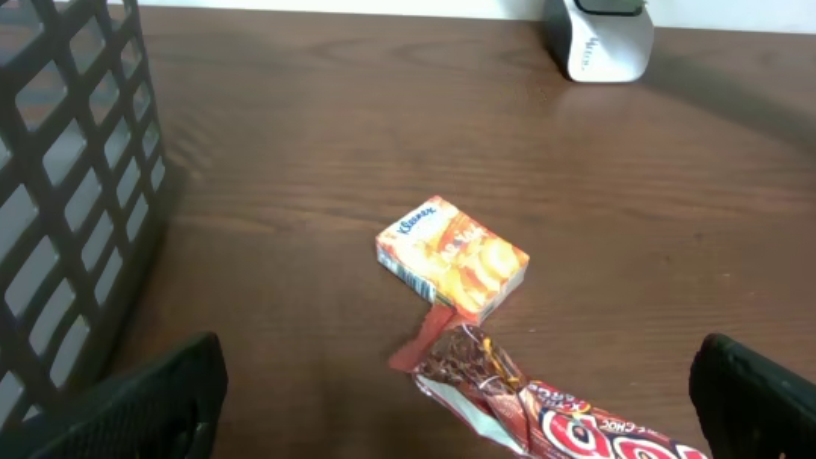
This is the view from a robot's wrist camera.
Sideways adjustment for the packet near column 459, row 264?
right by 3 millimetres
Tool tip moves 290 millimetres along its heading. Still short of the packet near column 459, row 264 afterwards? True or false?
false
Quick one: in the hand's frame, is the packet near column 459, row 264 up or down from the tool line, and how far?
down by 86 millimetres
